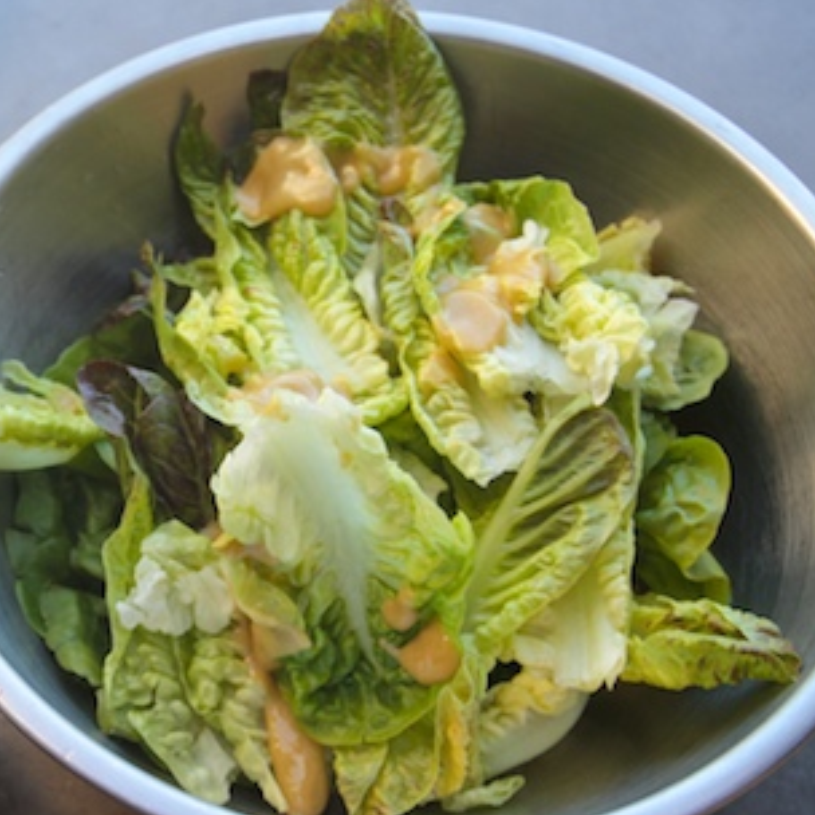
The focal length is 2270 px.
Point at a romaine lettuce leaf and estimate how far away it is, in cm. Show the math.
Position in the image: (344, 558)
Edges: (288, 390), (398, 730)
Apparent size = sqrt((398 - 288)^2 + (730 - 390)^2) = 357 px
True size ≈ 8.2 cm
Depth = focal length * true size / apparent size = 2270 * 8.2 / 357 = 52.1 cm
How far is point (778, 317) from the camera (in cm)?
55.9
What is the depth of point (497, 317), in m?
0.551
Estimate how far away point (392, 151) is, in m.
0.596
